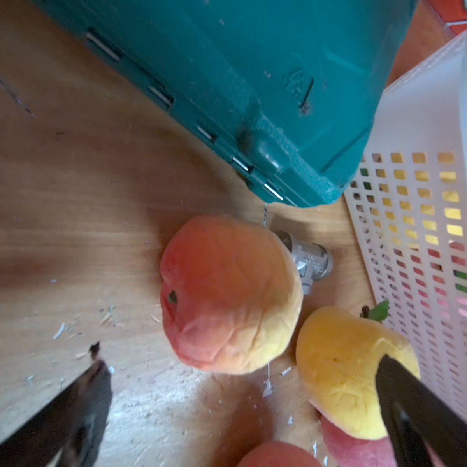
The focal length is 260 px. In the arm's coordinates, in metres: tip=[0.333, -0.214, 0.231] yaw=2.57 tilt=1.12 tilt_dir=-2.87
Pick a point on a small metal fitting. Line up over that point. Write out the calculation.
Small metal fitting: at (311, 258)
Going straight down, the gripper lands at: (113, 351)
Offset right in the image: about 0.097 m
Offset up in the image: about 0.052 m
Image right, in the arm's axes = (cos(yaw), sin(yaw)) = (cos(2.57), sin(2.57)) = (-0.841, 0.541)
Image up, in the arm's axes = (-sin(yaw), cos(yaw)) = (-0.541, -0.841)
Move = offset right * image right + offset up * image up = 0.097 * (-0.841, 0.541) + 0.052 * (-0.541, -0.841) = (-0.110, 0.009) m
New position = tip + move = (0.333, -0.214) + (-0.110, 0.009) = (0.223, -0.205) m
Distance to move = sqrt((-0.110)^2 + 0.009^2) = 0.110 m
Already lined up (within 0.02 m)? 0.110 >= 0.02, so no
